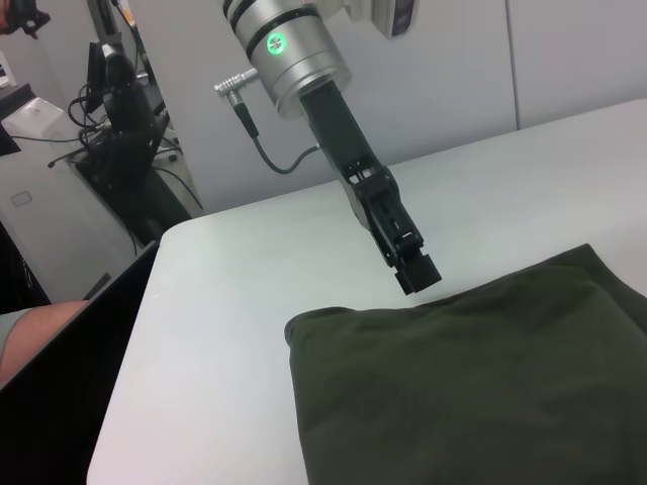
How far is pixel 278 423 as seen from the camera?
1.223ft

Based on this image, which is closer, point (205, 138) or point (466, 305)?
point (466, 305)

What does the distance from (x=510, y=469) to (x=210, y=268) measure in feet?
1.185

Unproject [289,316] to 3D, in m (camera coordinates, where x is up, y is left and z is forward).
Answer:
(-0.056, 0.031, 0.476)

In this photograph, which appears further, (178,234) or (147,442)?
(178,234)

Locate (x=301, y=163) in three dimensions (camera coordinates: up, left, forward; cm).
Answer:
(9.7, 3.3, 72.8)

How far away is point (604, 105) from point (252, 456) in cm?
60.2

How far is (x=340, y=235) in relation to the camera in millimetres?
583

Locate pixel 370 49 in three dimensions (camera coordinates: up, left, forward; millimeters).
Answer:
(217, -45, 683)

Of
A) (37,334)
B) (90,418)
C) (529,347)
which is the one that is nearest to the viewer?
(529,347)

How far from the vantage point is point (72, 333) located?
0.543m

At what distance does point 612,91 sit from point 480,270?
39.1 cm

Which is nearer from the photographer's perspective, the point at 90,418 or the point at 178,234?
the point at 90,418

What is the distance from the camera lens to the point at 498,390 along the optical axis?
0.343 meters

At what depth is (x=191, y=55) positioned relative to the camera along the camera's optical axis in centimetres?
66.0

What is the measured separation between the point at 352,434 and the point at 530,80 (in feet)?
1.738

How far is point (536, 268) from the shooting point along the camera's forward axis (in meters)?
0.439

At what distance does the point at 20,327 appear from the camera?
887 mm

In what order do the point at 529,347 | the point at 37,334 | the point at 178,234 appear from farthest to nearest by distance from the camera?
the point at 37,334 → the point at 178,234 → the point at 529,347

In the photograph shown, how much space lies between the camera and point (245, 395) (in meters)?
0.404

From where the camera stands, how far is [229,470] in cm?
34.8

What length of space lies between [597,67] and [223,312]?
1.706ft

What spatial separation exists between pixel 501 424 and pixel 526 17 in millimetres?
519
